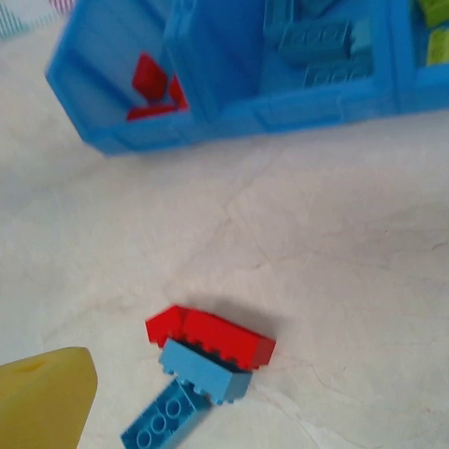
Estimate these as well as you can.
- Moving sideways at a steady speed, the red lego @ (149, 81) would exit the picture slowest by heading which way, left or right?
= right
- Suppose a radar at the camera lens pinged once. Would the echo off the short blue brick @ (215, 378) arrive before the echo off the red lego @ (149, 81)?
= yes
